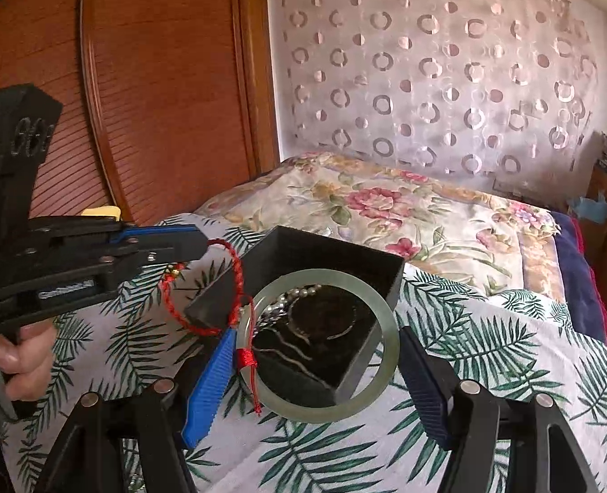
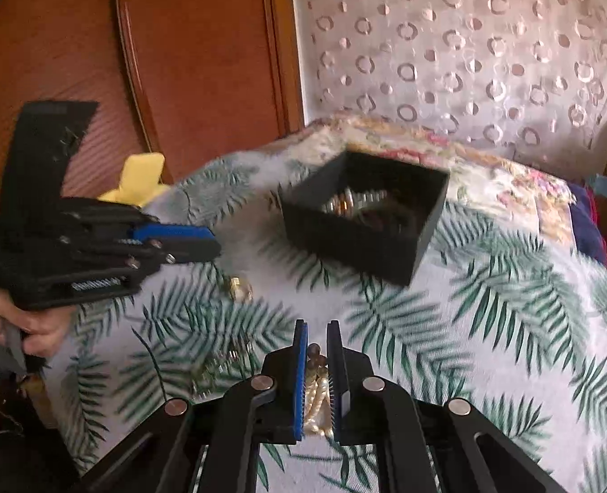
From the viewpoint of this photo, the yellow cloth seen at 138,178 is 22.8 in away.
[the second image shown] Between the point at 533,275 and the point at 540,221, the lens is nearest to the point at 533,275.
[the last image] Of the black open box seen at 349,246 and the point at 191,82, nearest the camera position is the black open box seen at 349,246.
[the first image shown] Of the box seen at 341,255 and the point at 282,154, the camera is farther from the point at 282,154.
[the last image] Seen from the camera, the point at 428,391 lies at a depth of 6.0 in.
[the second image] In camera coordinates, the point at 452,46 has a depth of 49.1 in.
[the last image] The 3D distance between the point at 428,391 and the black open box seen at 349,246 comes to 5.1 in.
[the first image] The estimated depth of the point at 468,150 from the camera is 60.3 in.
